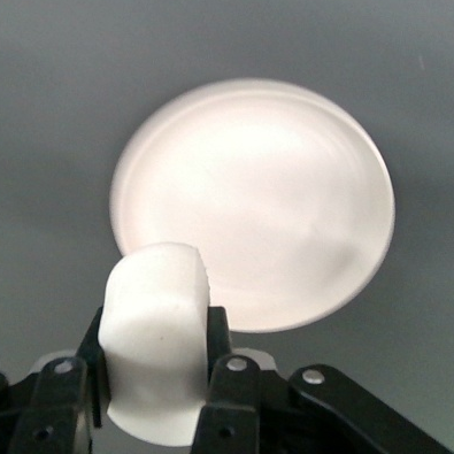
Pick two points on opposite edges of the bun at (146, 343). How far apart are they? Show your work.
Physical span ≈ 3.2 cm
Opposite edges: (99, 343), (206, 345)
Span in the image = √((206 − 99)² + (345 − 343)²) = 107 px
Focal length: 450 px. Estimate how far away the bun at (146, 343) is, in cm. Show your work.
Depth = focal length × physical span ÷ span in the image = 450 × 3.2 ÷ 107 = 13.5 cm
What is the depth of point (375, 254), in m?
0.336
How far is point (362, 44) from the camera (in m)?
0.293
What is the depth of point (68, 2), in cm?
29.9
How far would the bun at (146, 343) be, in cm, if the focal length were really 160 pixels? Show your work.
Depth = focal length × physical span ÷ span in the image = 160 × 3.2 ÷ 107 = 4.8 cm
